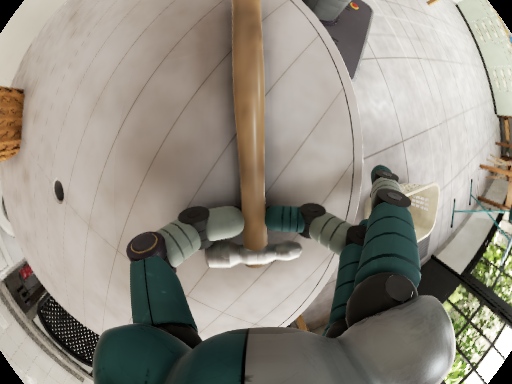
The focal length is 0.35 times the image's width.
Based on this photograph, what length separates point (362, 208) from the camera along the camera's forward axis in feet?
3.360

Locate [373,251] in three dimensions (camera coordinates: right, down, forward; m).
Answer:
(0.051, 0.026, 0.065)

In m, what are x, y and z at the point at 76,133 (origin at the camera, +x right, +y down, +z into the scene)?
(-0.251, -0.082, 0.154)

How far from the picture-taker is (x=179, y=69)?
15.3 centimetres

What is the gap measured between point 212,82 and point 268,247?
0.181 m

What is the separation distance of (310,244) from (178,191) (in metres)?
0.170

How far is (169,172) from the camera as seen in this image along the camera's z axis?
0.181 meters

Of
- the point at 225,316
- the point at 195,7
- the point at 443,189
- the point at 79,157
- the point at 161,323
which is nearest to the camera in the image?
the point at 161,323

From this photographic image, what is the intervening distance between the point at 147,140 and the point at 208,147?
72mm

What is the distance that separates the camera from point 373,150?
93.6cm

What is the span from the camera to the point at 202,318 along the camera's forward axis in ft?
0.786

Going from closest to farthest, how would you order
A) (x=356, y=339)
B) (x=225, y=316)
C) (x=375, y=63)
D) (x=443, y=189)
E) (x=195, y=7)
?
(x=356, y=339) → (x=195, y=7) → (x=225, y=316) → (x=375, y=63) → (x=443, y=189)

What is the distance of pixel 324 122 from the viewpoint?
7.06 inches

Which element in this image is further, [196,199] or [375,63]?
[375,63]

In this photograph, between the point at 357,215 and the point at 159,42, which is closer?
the point at 159,42

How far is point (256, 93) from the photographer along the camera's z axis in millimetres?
141

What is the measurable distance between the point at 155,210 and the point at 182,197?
0.040m

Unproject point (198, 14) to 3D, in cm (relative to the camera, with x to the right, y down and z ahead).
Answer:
(-6.9, -21.2, 13.4)

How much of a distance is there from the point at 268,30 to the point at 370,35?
1.319 meters

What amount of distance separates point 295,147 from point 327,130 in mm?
43

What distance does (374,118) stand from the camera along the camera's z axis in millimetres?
886

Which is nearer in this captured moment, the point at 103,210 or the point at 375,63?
the point at 103,210

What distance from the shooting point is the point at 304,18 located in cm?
14.4
